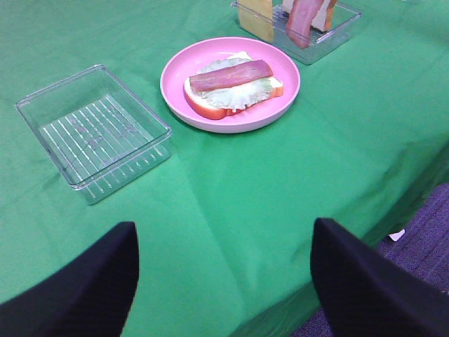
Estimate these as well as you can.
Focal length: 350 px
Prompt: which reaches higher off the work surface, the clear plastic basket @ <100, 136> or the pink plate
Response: The clear plastic basket.

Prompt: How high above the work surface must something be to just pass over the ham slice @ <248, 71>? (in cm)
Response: 3.5 cm.

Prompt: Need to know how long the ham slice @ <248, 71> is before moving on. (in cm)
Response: 12.6 cm.

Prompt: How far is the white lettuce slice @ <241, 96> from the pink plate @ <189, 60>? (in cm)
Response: 13.0 cm.

